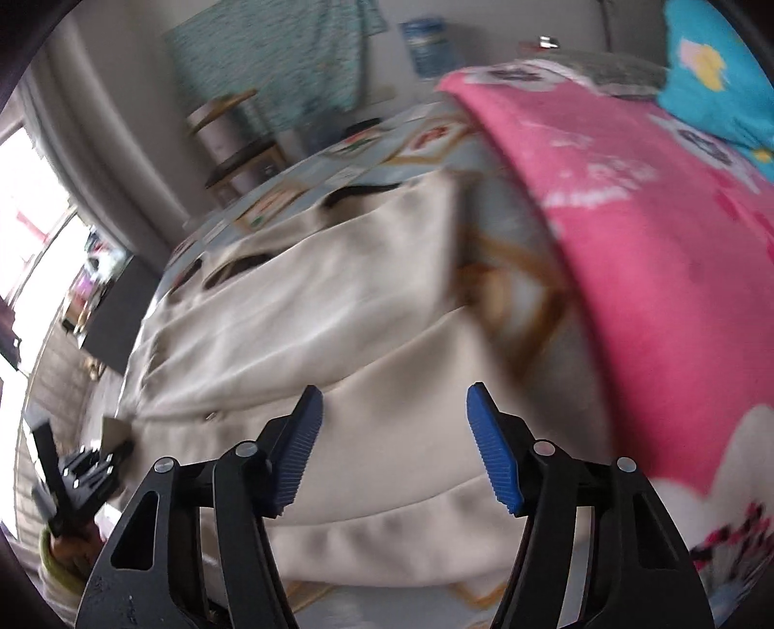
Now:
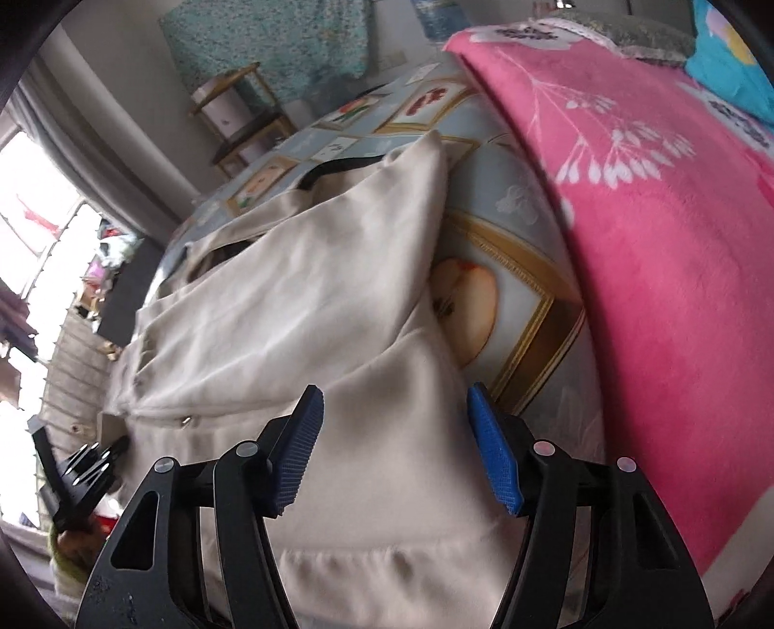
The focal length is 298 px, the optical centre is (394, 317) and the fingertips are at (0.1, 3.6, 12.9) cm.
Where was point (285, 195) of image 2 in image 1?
[310, 212]
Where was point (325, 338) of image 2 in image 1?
[365, 330]
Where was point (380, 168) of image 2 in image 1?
[403, 192]
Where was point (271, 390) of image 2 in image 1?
[316, 376]
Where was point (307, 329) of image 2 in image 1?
[347, 323]
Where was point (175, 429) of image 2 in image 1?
[197, 425]
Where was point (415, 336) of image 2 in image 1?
[448, 323]
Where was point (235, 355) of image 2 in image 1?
[269, 351]
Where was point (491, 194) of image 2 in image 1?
[495, 215]
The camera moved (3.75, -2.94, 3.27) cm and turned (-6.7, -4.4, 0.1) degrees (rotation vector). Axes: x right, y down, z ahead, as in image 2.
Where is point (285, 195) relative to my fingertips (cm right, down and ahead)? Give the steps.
In image 1: (310, 212)
Lens distortion: too large to triangulate
Depth by eye ≈ 27.2 cm
Right of the camera ≈ -11.1 cm
Down from the camera ≈ -12.5 cm
From the fingertips = (right, down, depth) - fingertips = (-11.1, -12.5, 27.2) - (0.1, 3.6, 12.9) = (-11.2, -16.1, 14.3) cm
If I closed now, would that point be between the fingertips? no
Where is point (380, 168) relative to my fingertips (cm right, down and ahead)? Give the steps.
In image 1: (403, 192)
Lens distortion: small
Without the rotation = (403, 192) rotated by (6.7, 4.4, -0.1) degrees = (427, 148)
Shift in x = 427 - 380 = 47 px
Pixels from centre = 427 - 394 = 33 px
Depth = (focal length × move right - pixels from centre × move ahead) / shift = (298 × 3.75 - 33 × 3.27) / 47 = (1117.5 - 107.91) / 47 = 1009.59 / 47 = 21.5 cm
Right of the camera ≈ -1.1 cm
Down from the camera ≈ -11.8 cm
From the fingertips = (right, down, depth) - fingertips = (-1.1, -11.8, 21.5) - (0.1, 3.6, 12.9) = (-1.2, -15.4, 8.6) cm
If I closed now, would that point be between the fingertips? no
